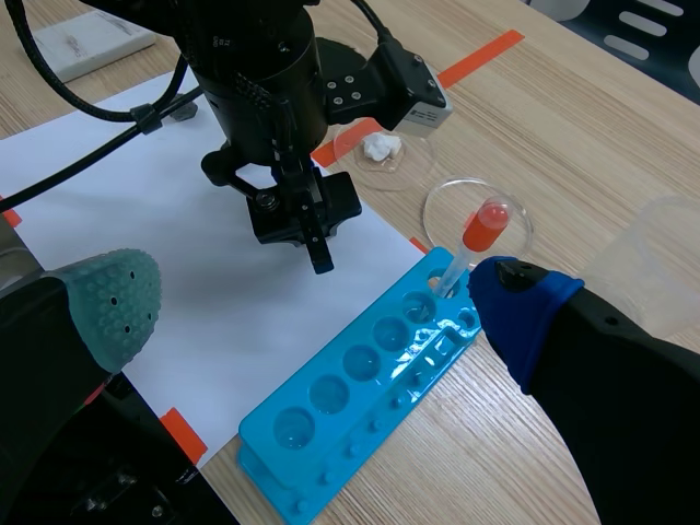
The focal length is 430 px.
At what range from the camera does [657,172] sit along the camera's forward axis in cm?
41.4

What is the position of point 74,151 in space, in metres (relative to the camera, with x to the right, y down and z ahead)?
(-0.227, -0.087, 0.340)

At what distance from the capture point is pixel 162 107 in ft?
0.806

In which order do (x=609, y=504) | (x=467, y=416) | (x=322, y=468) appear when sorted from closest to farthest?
(x=609, y=504)
(x=322, y=468)
(x=467, y=416)

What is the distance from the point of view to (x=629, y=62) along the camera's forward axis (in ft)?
3.405

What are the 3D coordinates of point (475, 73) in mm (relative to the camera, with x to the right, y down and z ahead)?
(126, -200, 455)

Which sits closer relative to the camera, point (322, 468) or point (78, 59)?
point (322, 468)

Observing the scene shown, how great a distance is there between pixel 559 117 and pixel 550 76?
0.067m

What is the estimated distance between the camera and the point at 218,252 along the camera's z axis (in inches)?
12.33

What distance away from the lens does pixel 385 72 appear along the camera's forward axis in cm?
23.9

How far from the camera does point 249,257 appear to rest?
314 millimetres

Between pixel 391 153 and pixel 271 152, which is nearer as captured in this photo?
pixel 271 152

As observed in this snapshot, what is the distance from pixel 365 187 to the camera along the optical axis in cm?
36.0

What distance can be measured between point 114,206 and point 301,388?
0.671 ft

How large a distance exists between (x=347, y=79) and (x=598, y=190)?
10.91 inches

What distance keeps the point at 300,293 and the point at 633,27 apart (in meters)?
1.205

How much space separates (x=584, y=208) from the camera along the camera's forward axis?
37.9 cm

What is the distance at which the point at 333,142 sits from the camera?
1.243ft

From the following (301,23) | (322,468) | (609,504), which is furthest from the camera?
(322,468)

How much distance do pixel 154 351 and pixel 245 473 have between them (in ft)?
0.314

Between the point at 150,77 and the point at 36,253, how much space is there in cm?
19.4

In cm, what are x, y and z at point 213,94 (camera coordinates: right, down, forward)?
(-6.4, -7.4, 19.1)

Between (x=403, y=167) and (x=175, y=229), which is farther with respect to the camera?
(x=403, y=167)
